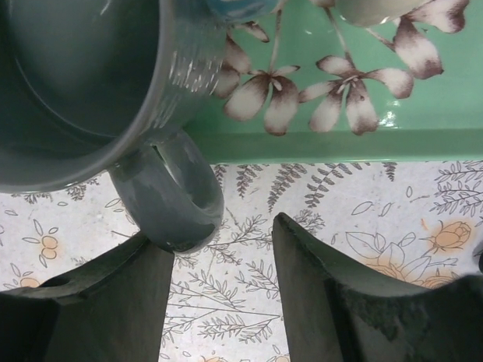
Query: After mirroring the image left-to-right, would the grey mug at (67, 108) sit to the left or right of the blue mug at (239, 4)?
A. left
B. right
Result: B
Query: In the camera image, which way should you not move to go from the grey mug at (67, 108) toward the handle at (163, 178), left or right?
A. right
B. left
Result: B
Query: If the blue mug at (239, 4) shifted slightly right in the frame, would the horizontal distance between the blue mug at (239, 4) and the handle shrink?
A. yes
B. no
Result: B
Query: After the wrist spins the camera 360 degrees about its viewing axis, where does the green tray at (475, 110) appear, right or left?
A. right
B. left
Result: A
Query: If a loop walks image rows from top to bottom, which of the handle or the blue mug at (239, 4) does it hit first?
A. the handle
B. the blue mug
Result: B
